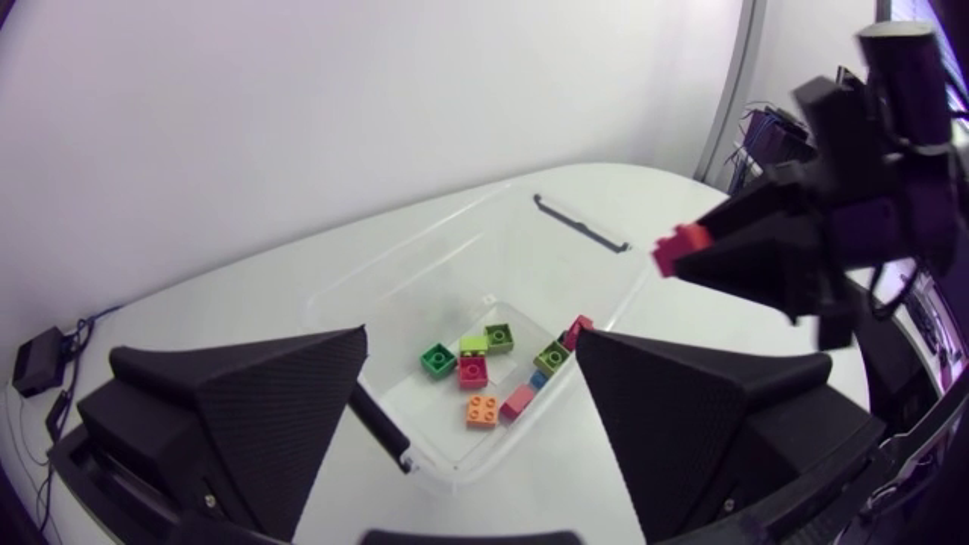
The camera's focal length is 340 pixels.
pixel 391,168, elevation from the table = 8cm
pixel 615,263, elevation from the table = 15cm
